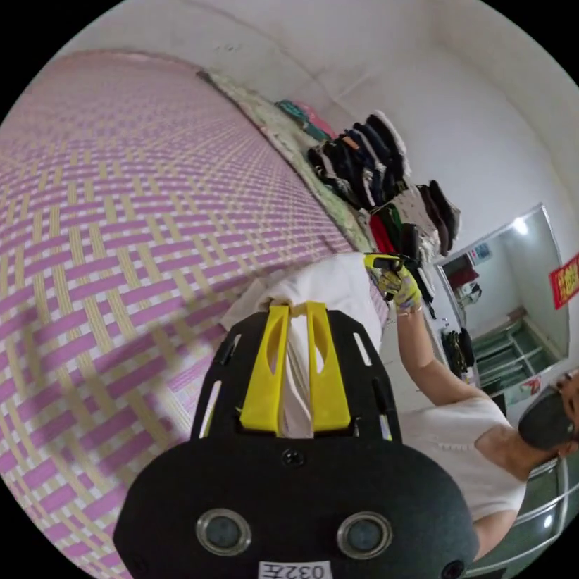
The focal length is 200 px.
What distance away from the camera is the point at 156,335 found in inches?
6.96

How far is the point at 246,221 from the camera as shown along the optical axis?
381 mm

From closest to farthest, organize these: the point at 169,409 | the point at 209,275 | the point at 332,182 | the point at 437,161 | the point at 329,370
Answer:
the point at 329,370
the point at 169,409
the point at 209,275
the point at 332,182
the point at 437,161

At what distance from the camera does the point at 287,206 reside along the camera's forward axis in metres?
0.547

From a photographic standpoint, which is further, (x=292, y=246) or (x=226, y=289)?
(x=292, y=246)

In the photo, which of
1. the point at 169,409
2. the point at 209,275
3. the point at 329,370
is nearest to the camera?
the point at 329,370

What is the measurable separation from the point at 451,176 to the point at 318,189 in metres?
1.564

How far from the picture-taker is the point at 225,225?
333mm

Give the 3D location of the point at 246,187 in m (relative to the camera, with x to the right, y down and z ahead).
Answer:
(-0.107, -0.250, 0.450)

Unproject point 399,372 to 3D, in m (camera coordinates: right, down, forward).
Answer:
(1.142, 0.856, 1.755)

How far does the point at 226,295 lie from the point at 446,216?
831mm

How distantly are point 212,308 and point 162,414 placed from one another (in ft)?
0.446

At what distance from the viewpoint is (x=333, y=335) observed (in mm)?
95

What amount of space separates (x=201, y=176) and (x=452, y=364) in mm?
2202

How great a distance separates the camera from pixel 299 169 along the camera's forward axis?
78.2 cm

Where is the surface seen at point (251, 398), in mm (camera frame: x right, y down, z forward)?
(-15, 40, 67)

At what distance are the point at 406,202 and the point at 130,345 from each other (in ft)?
3.094

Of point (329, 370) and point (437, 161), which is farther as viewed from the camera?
point (437, 161)

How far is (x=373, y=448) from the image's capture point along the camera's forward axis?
0.043m

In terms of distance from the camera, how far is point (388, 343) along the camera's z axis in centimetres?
174.3

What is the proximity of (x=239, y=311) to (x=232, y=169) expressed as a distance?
40.0cm

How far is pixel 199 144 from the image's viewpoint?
1.365 feet
